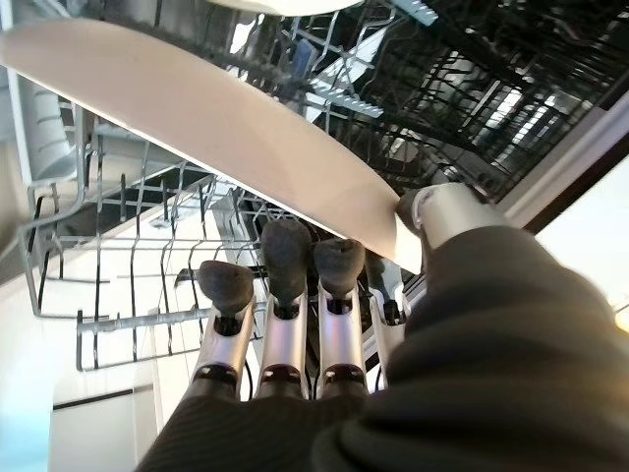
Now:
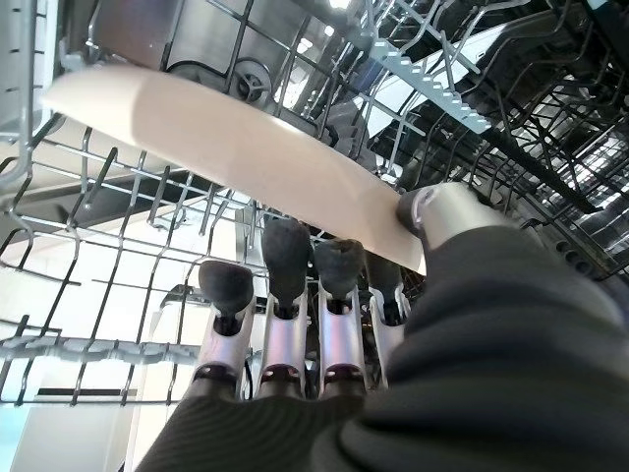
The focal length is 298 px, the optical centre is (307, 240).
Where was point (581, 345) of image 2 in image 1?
on the gripper
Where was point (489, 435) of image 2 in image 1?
on the gripper
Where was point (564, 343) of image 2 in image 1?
on the gripper
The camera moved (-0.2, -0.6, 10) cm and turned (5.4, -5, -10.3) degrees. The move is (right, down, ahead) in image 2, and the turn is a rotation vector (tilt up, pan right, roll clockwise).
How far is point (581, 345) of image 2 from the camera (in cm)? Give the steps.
Same point in image 1: it moves with the camera, so can't triangulate
Depth by eye ≈ 4.2 cm
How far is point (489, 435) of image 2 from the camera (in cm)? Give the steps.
Same point in image 1: it moves with the camera, so can't triangulate
Depth by eye ≈ 4.2 cm
